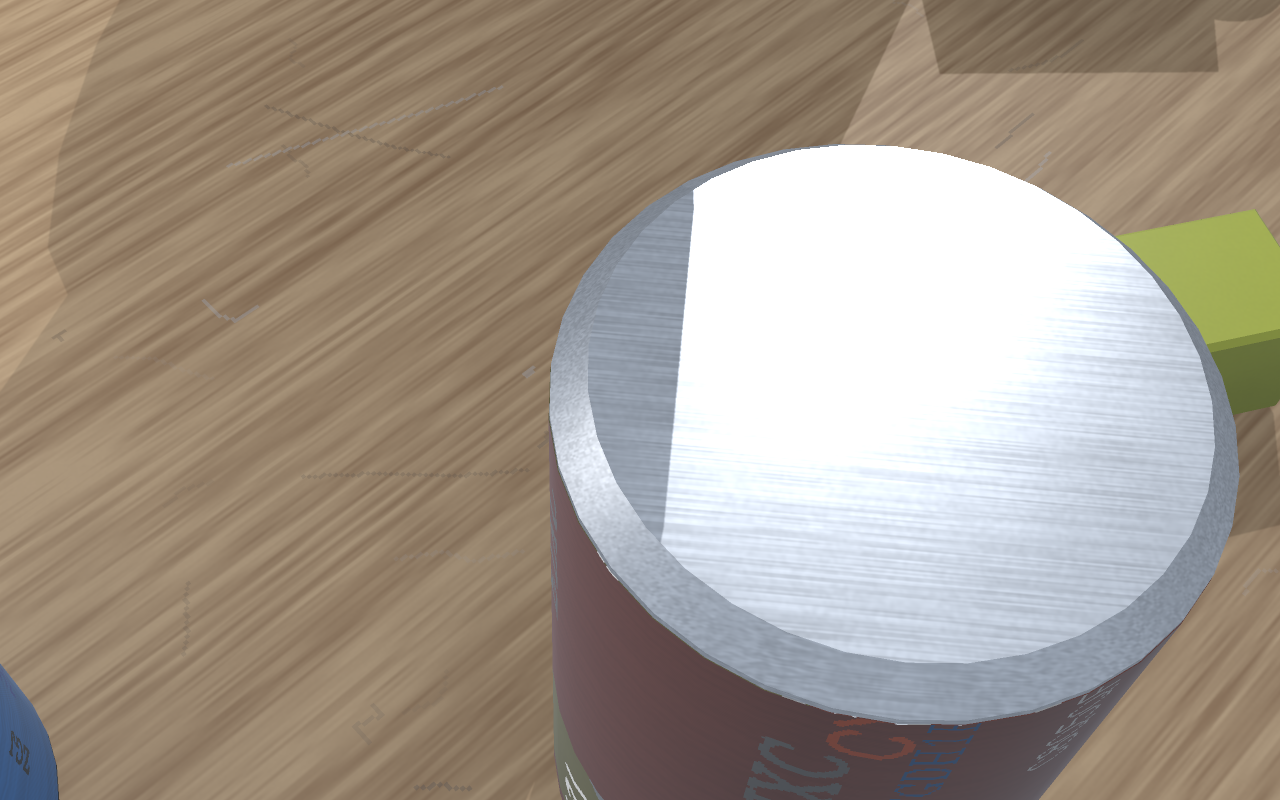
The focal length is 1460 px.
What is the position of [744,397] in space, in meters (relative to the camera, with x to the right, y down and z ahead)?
(0.011, 0.000, 0.151)

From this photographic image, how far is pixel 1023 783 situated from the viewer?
162 millimetres

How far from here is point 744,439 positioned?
0.149 meters

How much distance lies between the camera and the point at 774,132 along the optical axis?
12.81 inches

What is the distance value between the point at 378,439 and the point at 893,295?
141mm

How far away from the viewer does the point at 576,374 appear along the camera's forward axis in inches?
6.05

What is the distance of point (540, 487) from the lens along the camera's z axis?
272 millimetres

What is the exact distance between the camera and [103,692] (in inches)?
9.67

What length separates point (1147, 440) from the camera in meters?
0.151

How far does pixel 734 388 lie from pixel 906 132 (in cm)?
19.1

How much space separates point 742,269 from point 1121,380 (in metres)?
0.042

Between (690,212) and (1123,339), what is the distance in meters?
0.049

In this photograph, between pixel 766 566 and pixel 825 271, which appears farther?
pixel 825 271

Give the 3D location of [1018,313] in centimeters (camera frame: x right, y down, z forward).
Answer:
(4.1, -0.9, 15.9)

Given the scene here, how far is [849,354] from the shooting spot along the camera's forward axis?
15.5 cm

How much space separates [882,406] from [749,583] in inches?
1.00

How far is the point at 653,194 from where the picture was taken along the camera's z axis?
31.4cm

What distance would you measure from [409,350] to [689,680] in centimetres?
15.5

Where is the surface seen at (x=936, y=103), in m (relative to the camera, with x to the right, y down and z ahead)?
(0.068, -0.068, 0.333)
